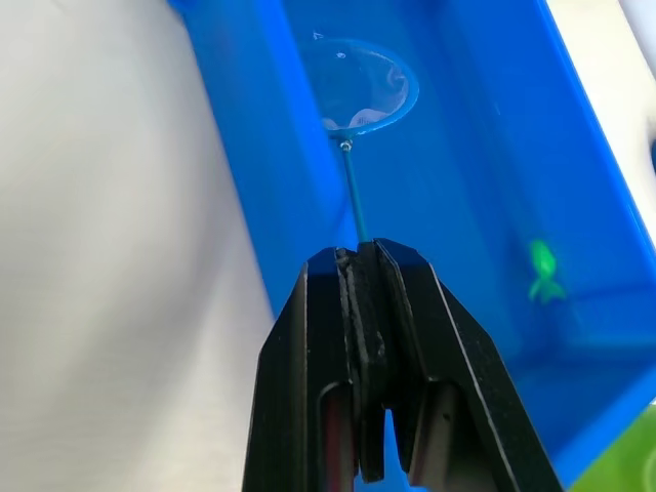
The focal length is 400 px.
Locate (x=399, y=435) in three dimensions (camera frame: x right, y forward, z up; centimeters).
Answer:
(1.2, 6.7, -3.2)

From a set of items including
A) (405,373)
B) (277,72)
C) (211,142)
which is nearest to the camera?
(405,373)

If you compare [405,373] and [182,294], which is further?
[182,294]

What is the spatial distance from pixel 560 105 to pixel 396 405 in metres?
0.25

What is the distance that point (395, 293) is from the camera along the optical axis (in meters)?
0.07

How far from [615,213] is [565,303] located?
64mm

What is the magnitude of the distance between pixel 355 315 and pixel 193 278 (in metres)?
0.13

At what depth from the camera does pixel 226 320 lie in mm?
183

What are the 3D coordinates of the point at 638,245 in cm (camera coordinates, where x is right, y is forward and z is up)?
(17.9, 23.0, -0.2)

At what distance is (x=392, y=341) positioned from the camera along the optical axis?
0.07m

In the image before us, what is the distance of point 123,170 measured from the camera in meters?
0.18

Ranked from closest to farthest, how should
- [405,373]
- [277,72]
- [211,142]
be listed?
[405,373] → [277,72] → [211,142]

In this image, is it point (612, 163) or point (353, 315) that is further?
point (612, 163)

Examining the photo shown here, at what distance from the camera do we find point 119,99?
0.626 ft

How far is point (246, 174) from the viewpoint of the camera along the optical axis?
0.624ft

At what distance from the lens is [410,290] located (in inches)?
2.70

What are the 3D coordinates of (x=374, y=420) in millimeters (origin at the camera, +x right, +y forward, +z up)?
(7, 65, -29)

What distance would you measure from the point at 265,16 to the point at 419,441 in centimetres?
13.7

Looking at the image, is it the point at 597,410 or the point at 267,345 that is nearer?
the point at 267,345

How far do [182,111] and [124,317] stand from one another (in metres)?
0.11

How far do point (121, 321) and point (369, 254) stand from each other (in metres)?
0.12

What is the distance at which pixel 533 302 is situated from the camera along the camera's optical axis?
261 millimetres

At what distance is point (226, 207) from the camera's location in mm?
200
